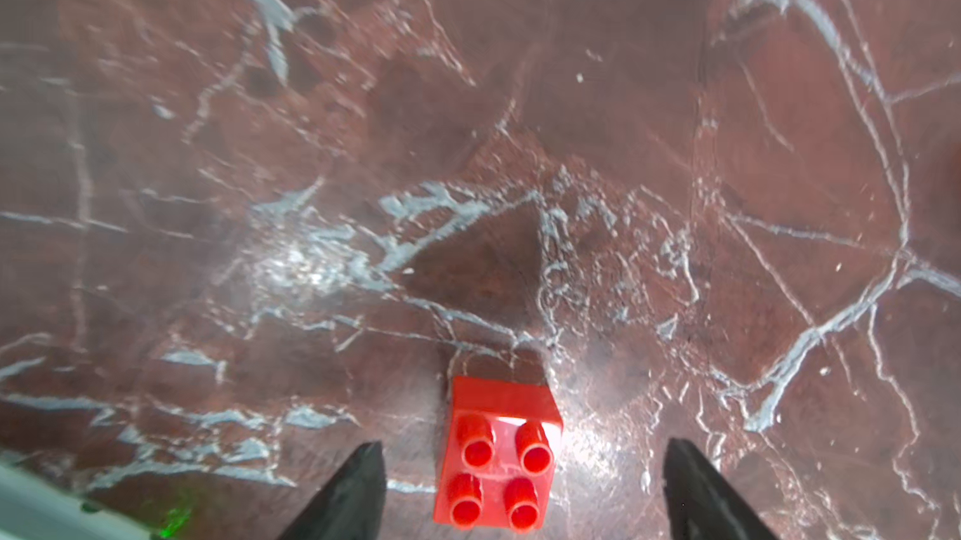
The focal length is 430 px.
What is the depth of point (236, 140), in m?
0.113
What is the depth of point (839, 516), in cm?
16.5
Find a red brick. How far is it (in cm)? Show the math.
Position in the image: (497, 457)
Opposite edges: (446, 448), (556, 464)
Apparent size = sqrt((556 - 446)^2 + (464 - 448)^2) = 111 px
Physical size: about 3.0 cm
Distance = focal length * physical size / apparent size = 430 * 3.0 / 111 = 11.6 cm
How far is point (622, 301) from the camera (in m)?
0.138
